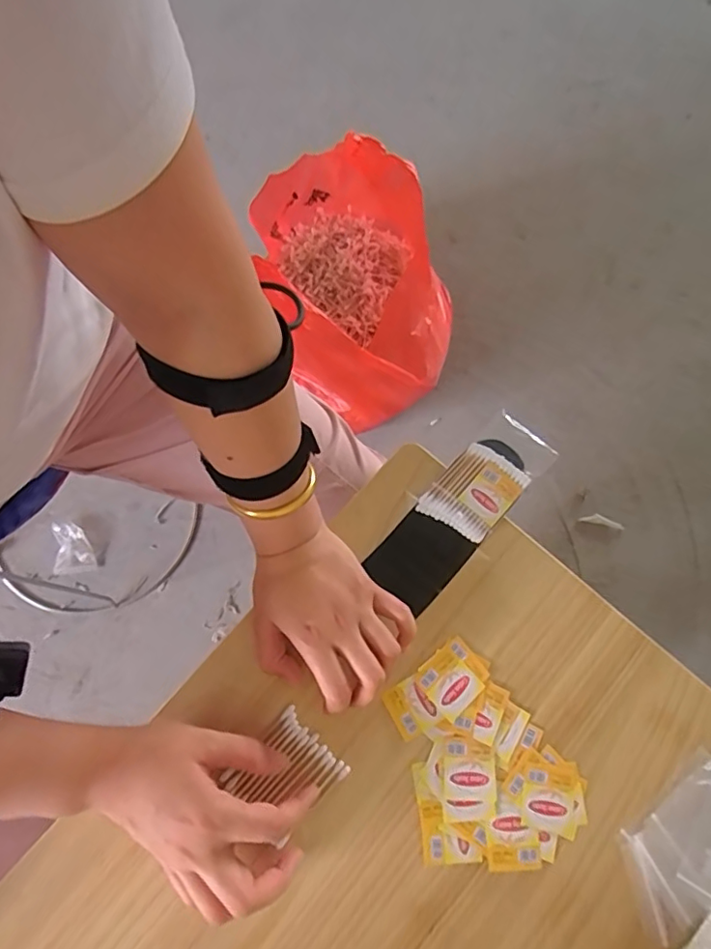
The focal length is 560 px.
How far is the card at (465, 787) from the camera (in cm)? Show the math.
Edges: (470, 751), (470, 822)
Actual size ≈ 5.3 cm
Size in pixels = 822 − 751 = 71 px
Depth = focal length × actual size ÷ size in pixels = 560 × 5.3 ÷ 71 = 41.8 cm
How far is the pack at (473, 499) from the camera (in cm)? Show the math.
Edges: (501, 451), (439, 522)
Actual size ≈ 8.0 cm
Size in pixels = √((501 − 439)² + (522 − 451)²) = 94 px
Depth = focal length × actual size ÷ size in pixels = 560 × 8.0 ÷ 94 = 47.7 cm
